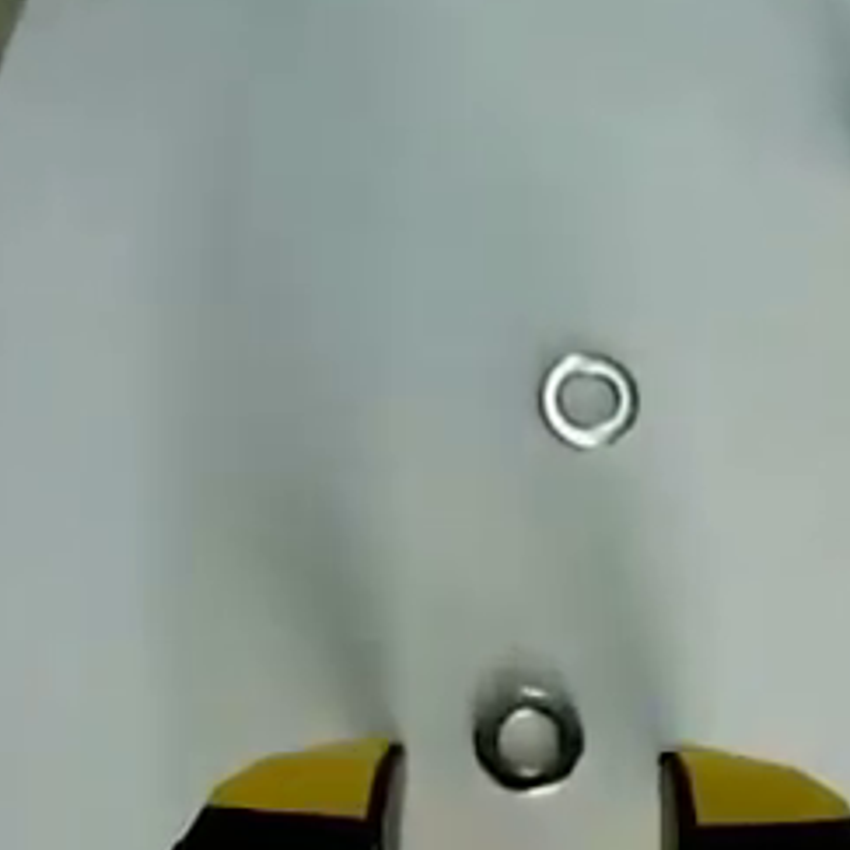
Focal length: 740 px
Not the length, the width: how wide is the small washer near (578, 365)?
1.9 cm
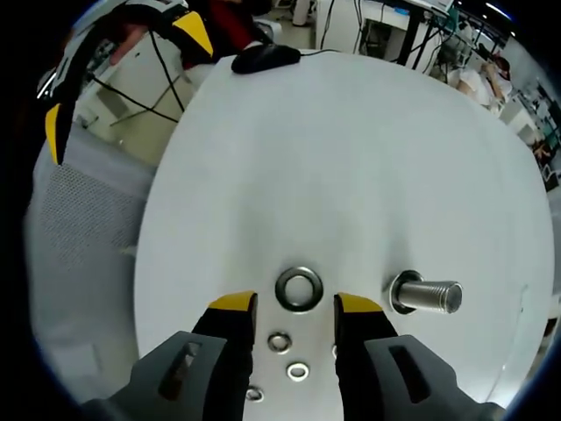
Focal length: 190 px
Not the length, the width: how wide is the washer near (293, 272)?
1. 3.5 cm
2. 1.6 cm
1.
